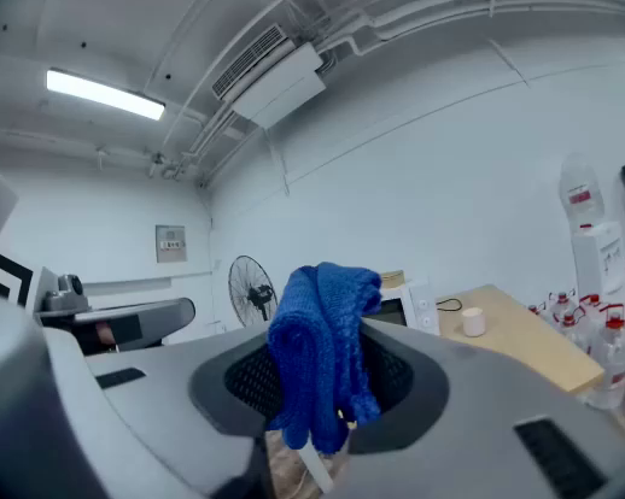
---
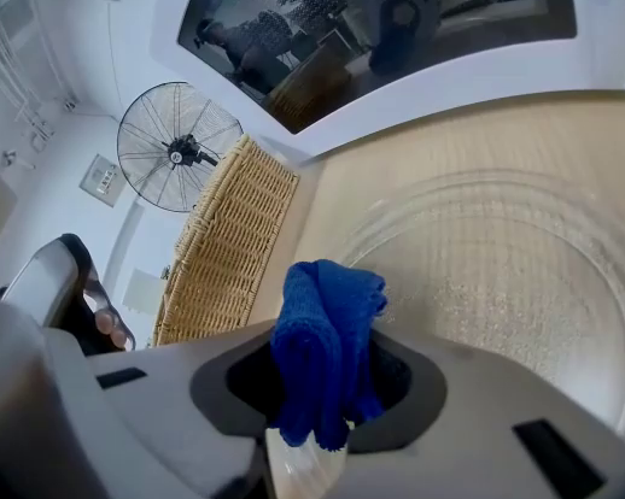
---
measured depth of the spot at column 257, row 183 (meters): 0.2
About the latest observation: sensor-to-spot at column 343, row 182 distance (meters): 0.2
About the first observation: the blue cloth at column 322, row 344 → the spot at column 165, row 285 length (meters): 3.5
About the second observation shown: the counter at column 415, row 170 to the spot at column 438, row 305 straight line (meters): 0.1
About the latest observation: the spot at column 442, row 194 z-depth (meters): 0.1
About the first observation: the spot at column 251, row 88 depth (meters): 1.4
